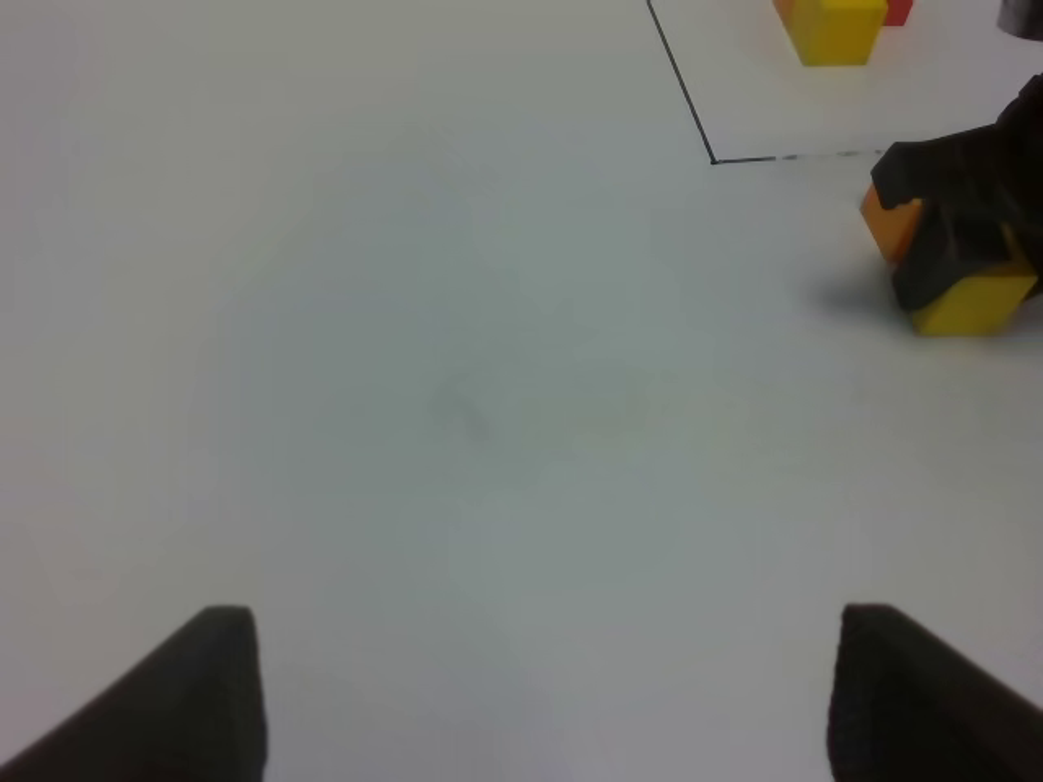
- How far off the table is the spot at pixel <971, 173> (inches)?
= 3.5
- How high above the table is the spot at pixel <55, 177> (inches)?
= 0.0
